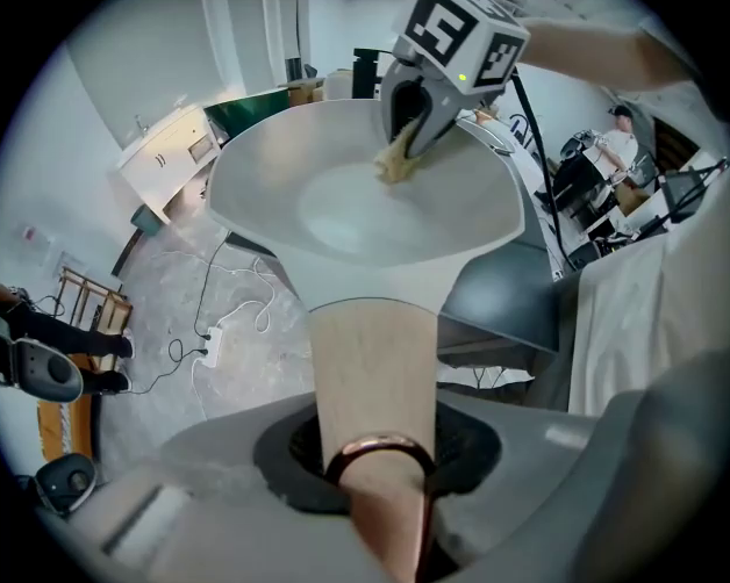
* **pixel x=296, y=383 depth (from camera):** 83.3 centimeters
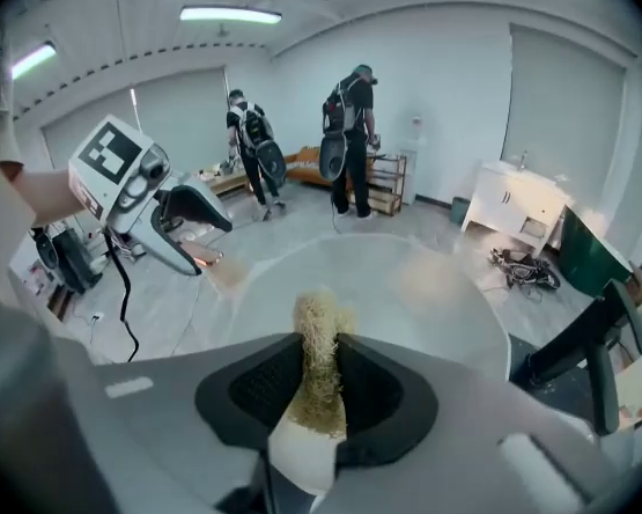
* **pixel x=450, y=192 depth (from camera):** 198.6 centimeters
